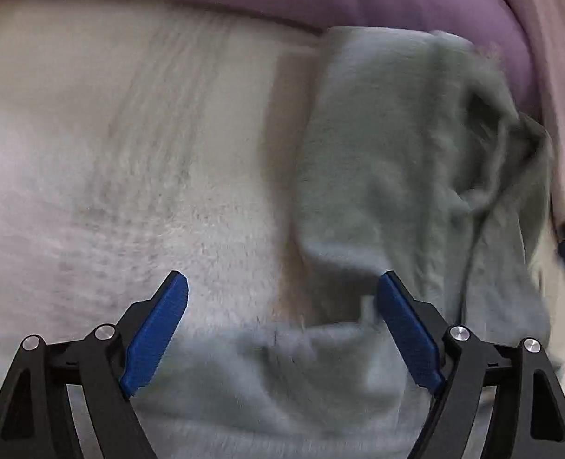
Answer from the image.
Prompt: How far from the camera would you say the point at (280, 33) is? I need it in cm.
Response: 16.2

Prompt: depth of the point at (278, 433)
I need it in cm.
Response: 11.4

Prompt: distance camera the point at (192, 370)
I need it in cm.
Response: 11.4

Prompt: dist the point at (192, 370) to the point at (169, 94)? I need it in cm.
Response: 14.1

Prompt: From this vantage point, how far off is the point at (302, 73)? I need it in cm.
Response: 16.1

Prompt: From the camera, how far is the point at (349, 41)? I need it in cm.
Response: 13.3

